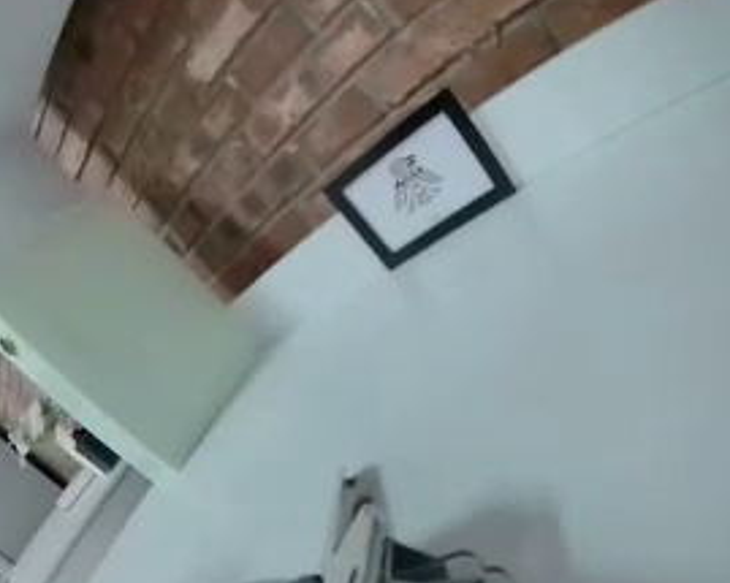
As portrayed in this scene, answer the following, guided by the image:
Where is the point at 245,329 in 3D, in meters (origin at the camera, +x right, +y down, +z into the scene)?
(-0.175, 0.053, 0.583)

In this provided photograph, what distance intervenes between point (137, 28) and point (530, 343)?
60.0cm

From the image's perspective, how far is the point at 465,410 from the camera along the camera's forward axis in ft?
0.59

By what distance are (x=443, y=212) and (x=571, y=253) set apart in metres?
0.18

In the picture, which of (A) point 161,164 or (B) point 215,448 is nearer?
(B) point 215,448

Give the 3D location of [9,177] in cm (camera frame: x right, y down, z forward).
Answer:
(-48.8, -18.2, 46.6)

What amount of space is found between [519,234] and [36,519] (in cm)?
256.2

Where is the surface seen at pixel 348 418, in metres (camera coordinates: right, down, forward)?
(-0.010, 0.080, 0.247)

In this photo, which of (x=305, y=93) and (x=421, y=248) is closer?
(x=421, y=248)

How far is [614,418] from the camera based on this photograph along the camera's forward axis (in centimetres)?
12.3

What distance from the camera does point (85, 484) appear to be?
106.2cm

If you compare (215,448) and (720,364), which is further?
(215,448)

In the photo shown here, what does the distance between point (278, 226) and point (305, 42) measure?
0.24 metres

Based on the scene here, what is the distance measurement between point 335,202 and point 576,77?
24.8cm

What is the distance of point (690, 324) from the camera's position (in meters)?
0.13

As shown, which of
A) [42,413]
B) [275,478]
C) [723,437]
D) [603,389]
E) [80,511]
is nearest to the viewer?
[723,437]

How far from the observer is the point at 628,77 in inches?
12.00

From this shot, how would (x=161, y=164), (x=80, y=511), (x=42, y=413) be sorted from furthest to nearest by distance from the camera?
(x=42, y=413) > (x=80, y=511) > (x=161, y=164)

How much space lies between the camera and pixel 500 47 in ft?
1.29

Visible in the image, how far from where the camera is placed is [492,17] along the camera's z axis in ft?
1.24

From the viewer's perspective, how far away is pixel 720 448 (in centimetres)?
8.8

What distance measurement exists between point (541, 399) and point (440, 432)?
4.9 cm

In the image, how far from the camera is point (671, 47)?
0.916ft
